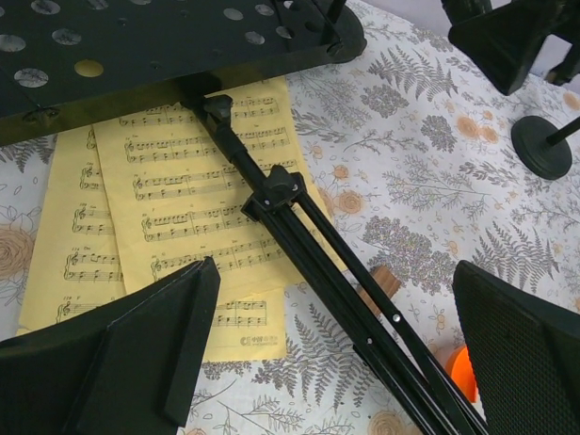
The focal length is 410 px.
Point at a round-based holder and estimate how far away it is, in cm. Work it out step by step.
Location: (546, 159)
Edges: (520, 119), (562, 175)
Size in the image = √((562 − 520)² + (175 − 119)²) = 70 px
Physical size ≈ 10.8 cm
Depth = focal length × physical size / size in the image = 410 × 10.8 / 70 = 63.3 cm
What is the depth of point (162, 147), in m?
0.403
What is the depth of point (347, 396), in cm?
37.9
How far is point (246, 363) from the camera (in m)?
0.356
